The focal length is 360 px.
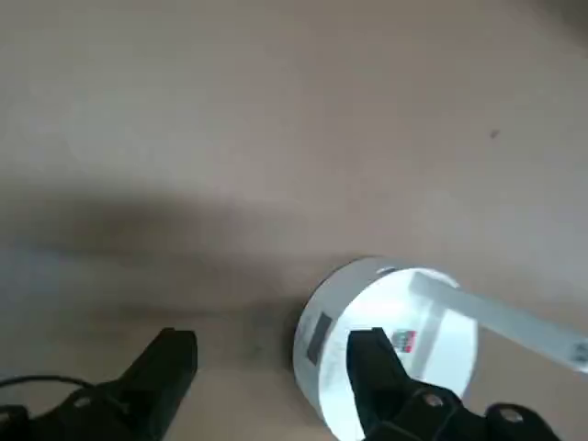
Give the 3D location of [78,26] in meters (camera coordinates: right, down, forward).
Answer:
(-0.100, -0.091, 0.162)

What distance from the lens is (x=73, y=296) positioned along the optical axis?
0.173 meters

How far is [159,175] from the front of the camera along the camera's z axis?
18.2 cm

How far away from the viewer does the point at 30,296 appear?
16.6 cm

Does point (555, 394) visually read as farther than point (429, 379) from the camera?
Yes

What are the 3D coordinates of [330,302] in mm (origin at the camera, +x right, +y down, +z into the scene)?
(19, 45, 205)

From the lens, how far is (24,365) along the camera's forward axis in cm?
16.8

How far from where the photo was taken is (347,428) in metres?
0.201

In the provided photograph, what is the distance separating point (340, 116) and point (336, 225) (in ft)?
0.221

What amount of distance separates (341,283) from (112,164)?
0.457ft

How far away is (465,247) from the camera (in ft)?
0.884

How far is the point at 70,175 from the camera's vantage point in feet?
0.548

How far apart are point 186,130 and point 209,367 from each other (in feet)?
0.434

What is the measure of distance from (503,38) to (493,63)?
2.1 cm

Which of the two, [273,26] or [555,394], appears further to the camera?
[555,394]

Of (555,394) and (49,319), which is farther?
(555,394)

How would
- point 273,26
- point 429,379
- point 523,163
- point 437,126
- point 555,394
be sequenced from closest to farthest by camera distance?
point 273,26 < point 429,379 < point 437,126 < point 523,163 < point 555,394

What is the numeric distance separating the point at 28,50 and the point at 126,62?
39 mm

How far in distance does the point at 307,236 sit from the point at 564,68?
26.3 centimetres

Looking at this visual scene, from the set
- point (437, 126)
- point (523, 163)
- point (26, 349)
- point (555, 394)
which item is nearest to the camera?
point (26, 349)

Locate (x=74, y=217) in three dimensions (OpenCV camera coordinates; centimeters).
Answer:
(-10.7, -0.3, 16.9)

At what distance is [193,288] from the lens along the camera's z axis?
0.639 ft

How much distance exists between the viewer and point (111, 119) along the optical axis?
0.560 ft
